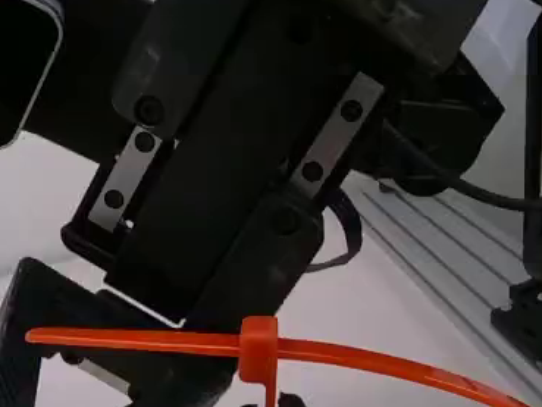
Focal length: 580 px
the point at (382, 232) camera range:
772 millimeters.
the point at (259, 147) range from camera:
156 millimeters.
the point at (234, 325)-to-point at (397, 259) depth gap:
573 millimeters.
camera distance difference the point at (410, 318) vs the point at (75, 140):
466 millimeters.
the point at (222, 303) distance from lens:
160 millimeters.
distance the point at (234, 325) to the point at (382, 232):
631 millimeters.
